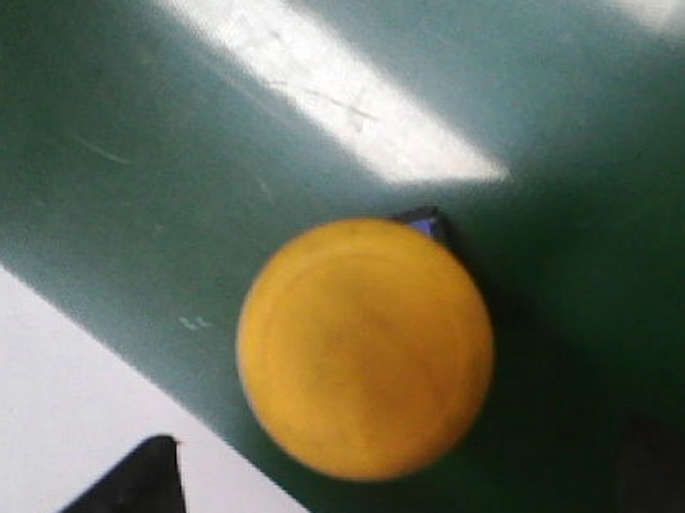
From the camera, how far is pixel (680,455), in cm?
About 10.0 cm
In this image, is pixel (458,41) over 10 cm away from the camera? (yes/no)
Yes
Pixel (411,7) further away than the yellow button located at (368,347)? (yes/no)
Yes
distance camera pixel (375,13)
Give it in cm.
About 18.4 cm
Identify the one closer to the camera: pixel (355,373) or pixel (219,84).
Pixel (355,373)
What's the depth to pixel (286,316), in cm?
About 12.2 cm
